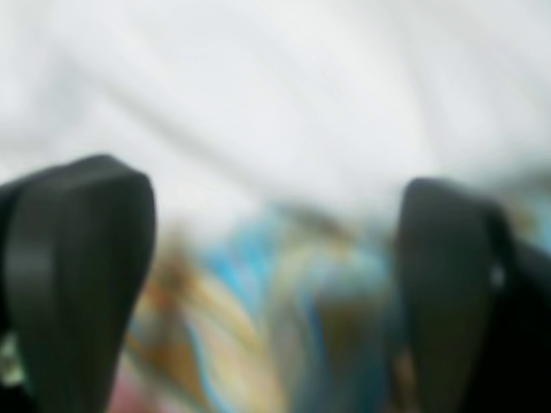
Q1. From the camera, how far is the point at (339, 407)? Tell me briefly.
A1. The camera is 15.0 cm from the point at (339, 407).

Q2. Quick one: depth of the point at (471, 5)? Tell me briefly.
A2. About 14.4 cm from the camera.

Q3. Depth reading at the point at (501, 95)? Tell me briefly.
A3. Estimated at 14.1 cm.

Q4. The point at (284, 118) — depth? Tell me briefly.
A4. 15.8 cm.

